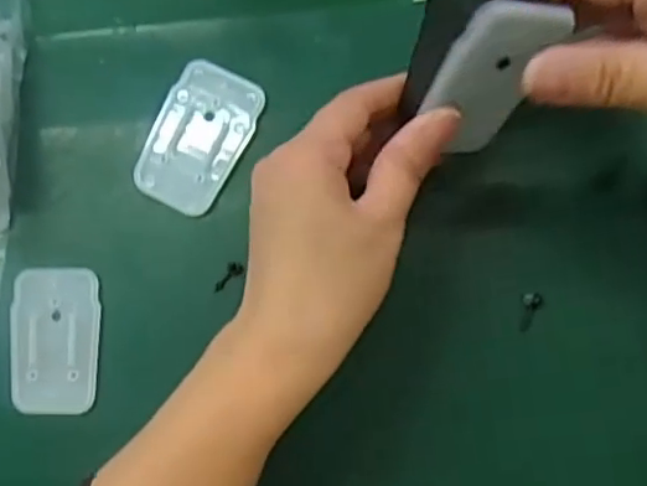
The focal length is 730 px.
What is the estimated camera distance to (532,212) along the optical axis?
351 mm

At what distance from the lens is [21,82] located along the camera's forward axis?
35.5 centimetres

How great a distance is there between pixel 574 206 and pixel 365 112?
11.9 centimetres

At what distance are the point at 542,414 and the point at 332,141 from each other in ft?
0.584

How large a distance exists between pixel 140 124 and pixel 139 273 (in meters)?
0.073

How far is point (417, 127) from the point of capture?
281 millimetres

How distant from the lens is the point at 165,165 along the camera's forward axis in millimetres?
354

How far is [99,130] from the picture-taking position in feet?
1.171

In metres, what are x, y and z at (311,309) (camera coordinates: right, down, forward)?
(-0.004, 0.024, 0.262)

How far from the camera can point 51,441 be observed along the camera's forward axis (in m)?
0.349

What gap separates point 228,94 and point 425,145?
0.376 ft

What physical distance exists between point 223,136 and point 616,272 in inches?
7.61

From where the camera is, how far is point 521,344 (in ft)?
1.187

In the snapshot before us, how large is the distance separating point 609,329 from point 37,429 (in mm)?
277

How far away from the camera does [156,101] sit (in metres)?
0.355

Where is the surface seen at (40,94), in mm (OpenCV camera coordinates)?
(-141, -74, 358)

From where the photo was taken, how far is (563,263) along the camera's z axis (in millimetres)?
353

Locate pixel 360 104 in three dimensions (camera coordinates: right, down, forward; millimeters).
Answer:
(14, -53, 288)
